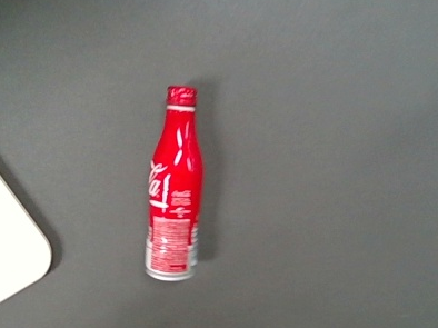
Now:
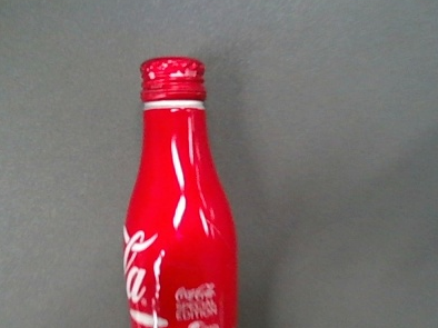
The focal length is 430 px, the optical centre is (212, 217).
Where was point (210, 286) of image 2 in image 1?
[188, 191]
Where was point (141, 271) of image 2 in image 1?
[158, 182]
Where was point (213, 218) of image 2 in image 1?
[193, 163]
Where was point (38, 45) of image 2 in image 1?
[115, 65]
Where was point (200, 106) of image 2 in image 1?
[193, 110]
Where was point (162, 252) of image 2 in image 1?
[169, 175]
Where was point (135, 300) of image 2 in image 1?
[153, 195]
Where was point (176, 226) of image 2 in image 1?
[176, 164]
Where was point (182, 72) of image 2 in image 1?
[186, 94]
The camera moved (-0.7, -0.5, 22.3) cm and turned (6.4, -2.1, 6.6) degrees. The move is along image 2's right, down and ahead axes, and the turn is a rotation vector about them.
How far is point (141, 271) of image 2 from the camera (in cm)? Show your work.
In image 1: (158, 182)
Lens distortion: small
With the camera's turn undone = (158, 182) rotated by (-6.4, 2.1, -6.6) degrees = (173, 236)
Disparity in y = 236 - 271 = -35 px
Pixels from centre = 236 - 217 = 19 px
Depth = (focal length * move down - pixels from centre * move ahead) / disparity = (430 * (-0.5) - 19 * 22.3) / (-35) = (-215 - 423.7) / (-35) = -638.7 / (-35) = 18.2 cm
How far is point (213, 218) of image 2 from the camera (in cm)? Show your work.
In image 1: (193, 163)
Lens distortion: small
With the camera's turn undone = (193, 163) rotated by (-6.4, 2.1, -6.6) degrees = (206, 213)
Disparity in x = 206 - 213 = -7 px, too small to triangulate
Estimated depth ≈ 18.0 cm
